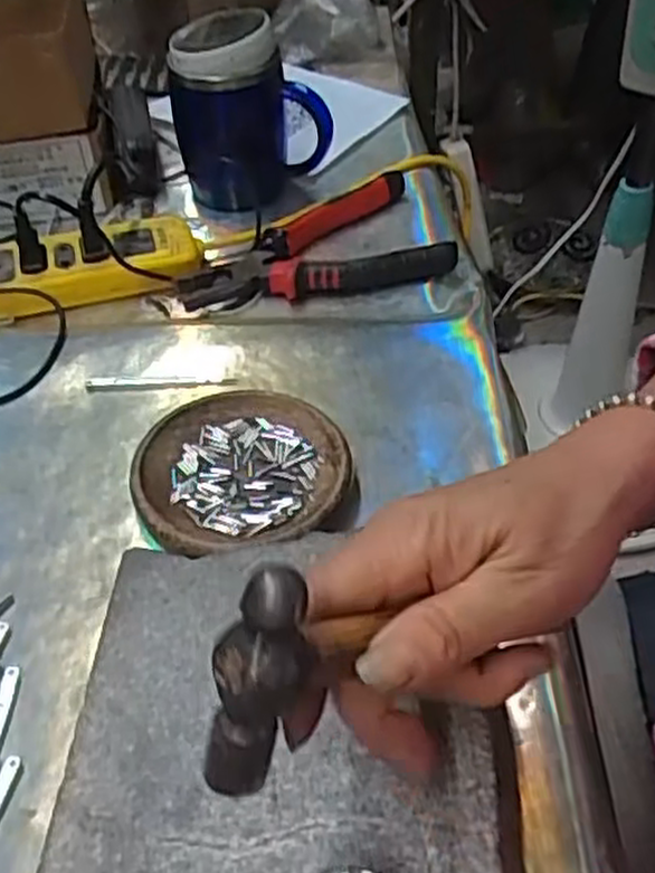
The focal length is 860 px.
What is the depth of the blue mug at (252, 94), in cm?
66.1
